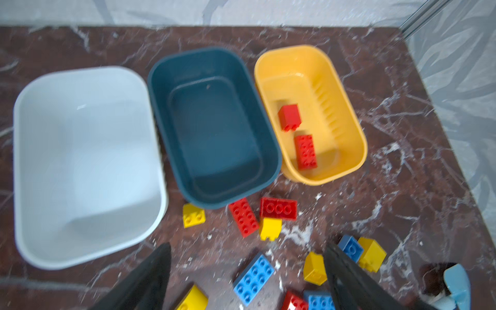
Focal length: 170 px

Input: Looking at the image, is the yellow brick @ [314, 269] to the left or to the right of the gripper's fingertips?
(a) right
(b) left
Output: (a) right
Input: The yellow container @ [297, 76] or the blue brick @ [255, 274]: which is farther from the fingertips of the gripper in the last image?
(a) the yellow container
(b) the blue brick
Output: (a) the yellow container
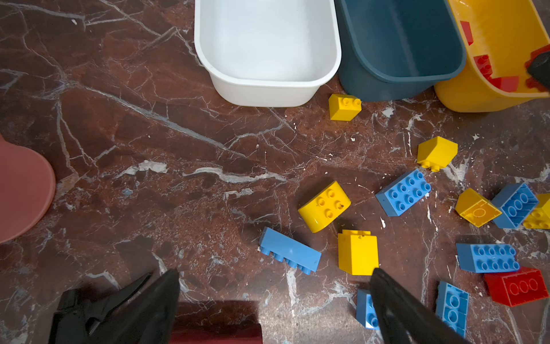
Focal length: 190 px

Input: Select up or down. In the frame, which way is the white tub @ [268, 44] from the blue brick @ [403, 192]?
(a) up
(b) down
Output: (a) up
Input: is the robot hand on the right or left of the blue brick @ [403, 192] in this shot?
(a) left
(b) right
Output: (a) left
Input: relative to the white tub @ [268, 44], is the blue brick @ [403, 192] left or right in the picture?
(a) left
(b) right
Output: (b) right
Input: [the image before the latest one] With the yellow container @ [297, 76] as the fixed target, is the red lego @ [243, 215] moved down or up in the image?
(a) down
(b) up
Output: (b) up
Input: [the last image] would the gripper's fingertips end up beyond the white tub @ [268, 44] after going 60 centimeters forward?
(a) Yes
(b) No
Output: (a) Yes
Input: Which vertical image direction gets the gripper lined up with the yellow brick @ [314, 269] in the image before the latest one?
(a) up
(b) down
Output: (b) down
